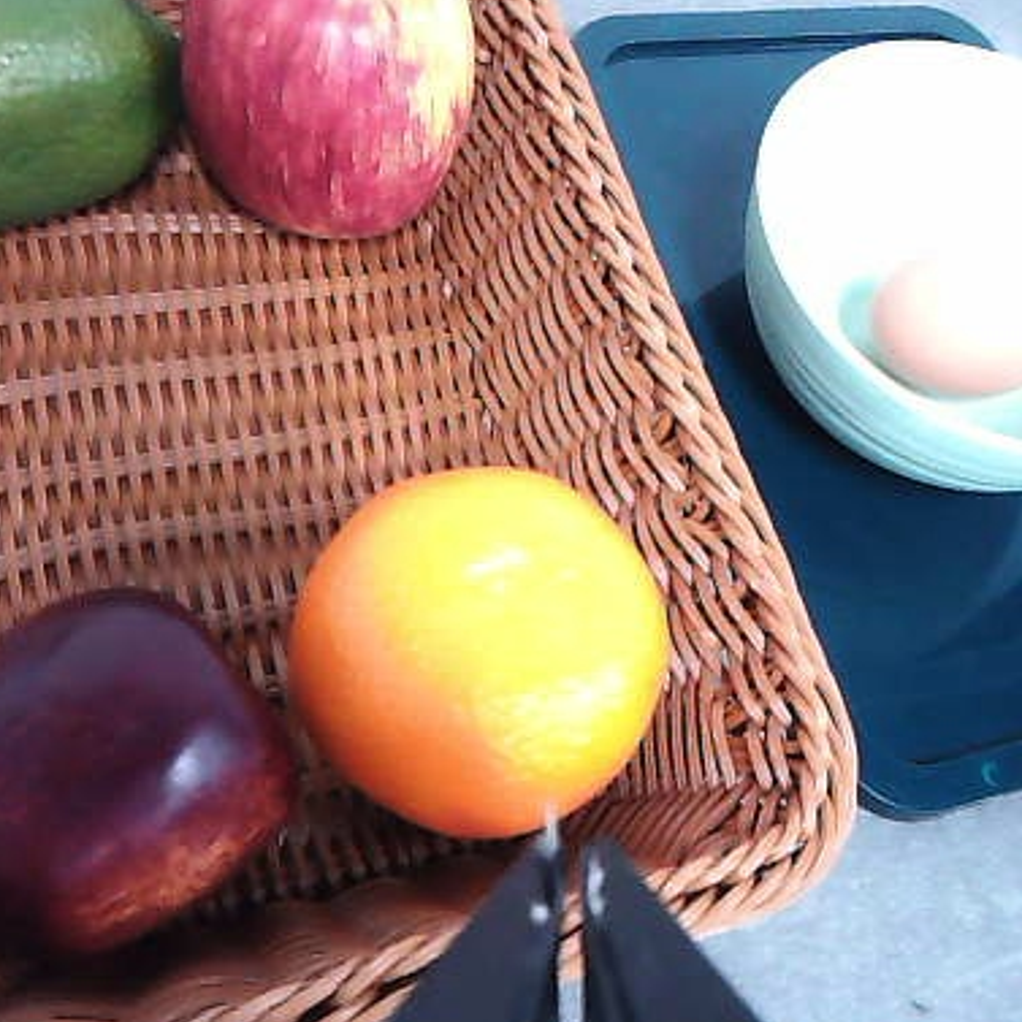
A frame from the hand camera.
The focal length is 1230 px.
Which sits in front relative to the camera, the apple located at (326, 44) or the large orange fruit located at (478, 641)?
The large orange fruit, by the look of it.
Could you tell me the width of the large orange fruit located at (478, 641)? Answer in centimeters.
7.3 centimetres wide.
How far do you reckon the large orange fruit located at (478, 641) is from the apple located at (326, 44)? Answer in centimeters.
Just about 14.3 centimetres.
